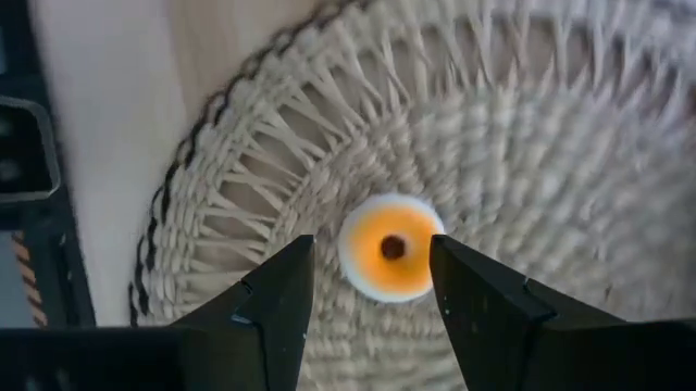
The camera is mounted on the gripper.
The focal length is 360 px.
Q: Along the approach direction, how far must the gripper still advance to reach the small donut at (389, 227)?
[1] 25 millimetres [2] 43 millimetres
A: 2
